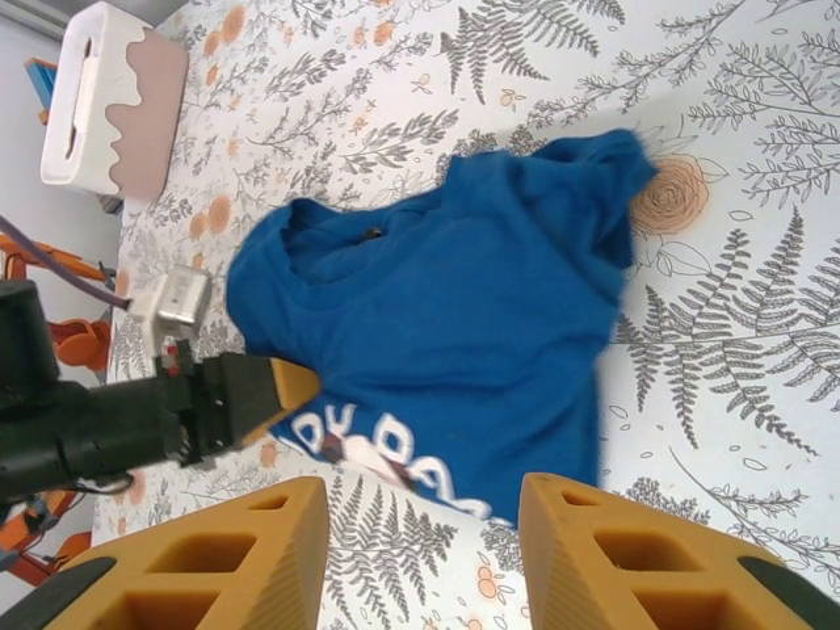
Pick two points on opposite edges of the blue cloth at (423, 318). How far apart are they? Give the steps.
Real span ~ 18.5 cm
Endpoints: (394, 482), (453, 159)
Span in pixels = sqrt((453 - 394)**2 + (482 - 159)**2) = 328 px
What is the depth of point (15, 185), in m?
0.627
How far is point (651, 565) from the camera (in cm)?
7.3
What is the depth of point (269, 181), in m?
0.460
